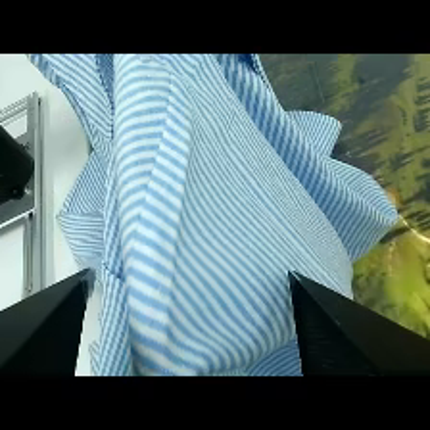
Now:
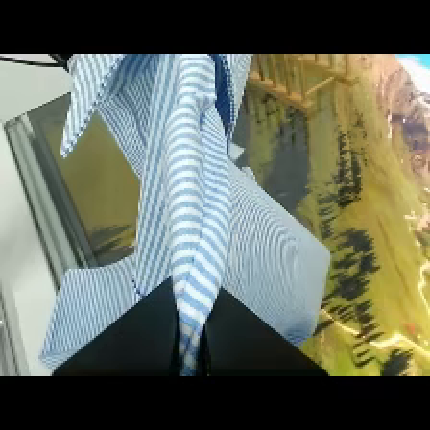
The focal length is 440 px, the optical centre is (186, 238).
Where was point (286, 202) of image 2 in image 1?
[375, 87]
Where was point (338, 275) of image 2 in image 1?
[426, 175]
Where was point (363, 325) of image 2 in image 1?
out of view
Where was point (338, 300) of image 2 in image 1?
[421, 205]
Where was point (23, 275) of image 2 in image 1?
[65, 163]
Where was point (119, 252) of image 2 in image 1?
hidden
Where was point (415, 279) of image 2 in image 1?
out of view
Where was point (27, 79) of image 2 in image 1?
out of view
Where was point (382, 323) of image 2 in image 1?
out of view
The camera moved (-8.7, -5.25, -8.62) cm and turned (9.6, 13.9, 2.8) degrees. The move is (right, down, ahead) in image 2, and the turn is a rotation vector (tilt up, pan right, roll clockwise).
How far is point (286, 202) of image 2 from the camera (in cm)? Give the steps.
Match in image 1: (375, 87)
Lens distortion: small
Without the rotation = (375, 87) rotated by (-9.6, -13.9, -2.8) degrees = (248, 167)
Shift in x = 248 - 286 = -38 px
Pixels from centre = 248 - 186 = 62 px
Depth = (focal length × move right - pixels from centre × move ahead) / shift = (440 × (-8.7) - 62 × (-8.62)) / (-38) = (-3828 - (-534.44)) / (-38) = -3293.56 / (-38) = 86.7 cm
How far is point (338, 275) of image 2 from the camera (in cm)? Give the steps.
Match in image 1: (426, 175)
Lens distortion: small
Without the rotation = (426, 175) rotated by (-9.6, -13.9, -2.8) degrees = (298, 244)
Shift in x = 298 - 338 = -40 px
Pixels from centre = 298 - 186 = 112 px
Depth = (focal length × move right - pixels from centre × move ahead) / shift = (440 × (-8.7) - 112 × (-8.62)) / (-40) = (-3828 - (-965.44)) / (-40) = -2862.56 / (-40) = 71.6 cm
